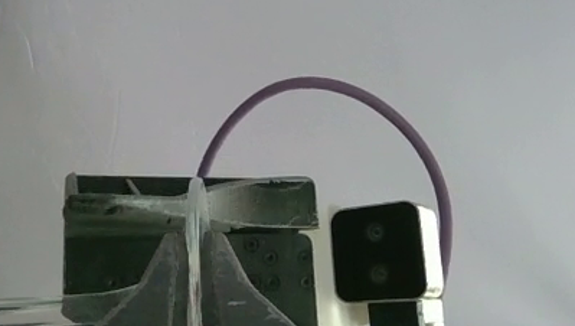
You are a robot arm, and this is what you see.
Prompt: Estimate depth: the point at 558,127. Tell me briefly.
Response: The point at 558,127 is at a depth of 90 cm.

Prompt: Can you tell me whether the point at 121,152 or the point at 206,199 is closer to the camera? Use a full sentence.
Response: Looking at the point at 121,152 and the point at 206,199, the camera sits closer to the point at 206,199.

Prompt: Is the point at 108,166 more distant from the camera than 47 cm?
Response: yes

Prompt: How much distance separates the camera from the point at 6,192? Use a full sentence.
Response: From the lens, the point at 6,192 is about 85 cm away.

Prompt: Of the point at 206,55 and the point at 430,260, which sits deeper in the scene? Use a full sentence.
Response: In terms of distance to the camera, between the point at 206,55 and the point at 430,260 the larger belongs to the point at 206,55.

Prompt: What is the direct line distance between the point at 206,55 and the point at 206,199? Use a full sentence.
Response: The distance from the point at 206,55 to the point at 206,199 is 67 cm.

Prompt: Quick check: how far is the point at 558,127 from the point at 108,166? Use a full sentence.
Response: The Euclidean distance from the point at 558,127 to the point at 108,166 measures 62 cm.

